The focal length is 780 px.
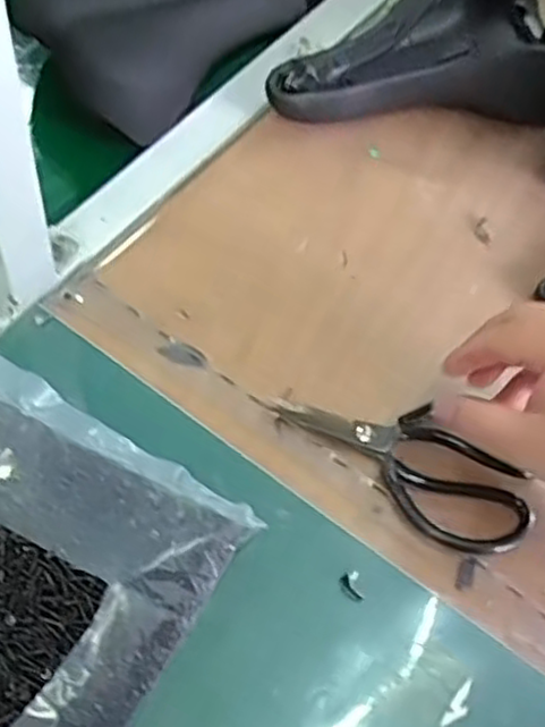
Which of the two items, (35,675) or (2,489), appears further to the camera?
(2,489)

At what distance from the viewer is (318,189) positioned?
2.121 ft

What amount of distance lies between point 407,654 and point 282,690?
0.254 feet

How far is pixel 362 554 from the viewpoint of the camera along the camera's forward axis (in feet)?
1.59

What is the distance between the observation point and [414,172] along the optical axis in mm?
683

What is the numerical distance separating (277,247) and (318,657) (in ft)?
1.01

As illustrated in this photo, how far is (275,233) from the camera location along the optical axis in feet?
2.03

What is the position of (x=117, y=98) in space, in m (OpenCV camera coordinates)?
(-0.116, -0.187, 0.607)

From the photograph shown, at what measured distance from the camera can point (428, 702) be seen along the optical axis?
1.424 feet

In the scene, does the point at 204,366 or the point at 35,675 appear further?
the point at 204,366

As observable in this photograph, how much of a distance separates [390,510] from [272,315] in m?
0.17

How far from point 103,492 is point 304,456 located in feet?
0.46

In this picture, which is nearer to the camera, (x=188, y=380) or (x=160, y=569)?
(x=160, y=569)

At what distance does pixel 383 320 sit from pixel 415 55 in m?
0.24

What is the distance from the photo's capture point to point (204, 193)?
0.63m

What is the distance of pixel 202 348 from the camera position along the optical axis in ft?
1.84

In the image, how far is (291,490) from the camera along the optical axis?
1.656 ft

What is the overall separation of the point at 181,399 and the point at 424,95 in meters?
0.33

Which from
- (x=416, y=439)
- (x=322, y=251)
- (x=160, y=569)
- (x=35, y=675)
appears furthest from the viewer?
(x=322, y=251)

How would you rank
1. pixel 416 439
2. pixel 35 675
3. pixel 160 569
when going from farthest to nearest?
pixel 416 439 → pixel 160 569 → pixel 35 675

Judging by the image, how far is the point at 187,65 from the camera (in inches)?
26.76

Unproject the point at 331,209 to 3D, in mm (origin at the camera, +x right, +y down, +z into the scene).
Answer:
(43, -112, 641)

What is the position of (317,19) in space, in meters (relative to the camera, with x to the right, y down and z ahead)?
(0.035, -0.289, 0.756)
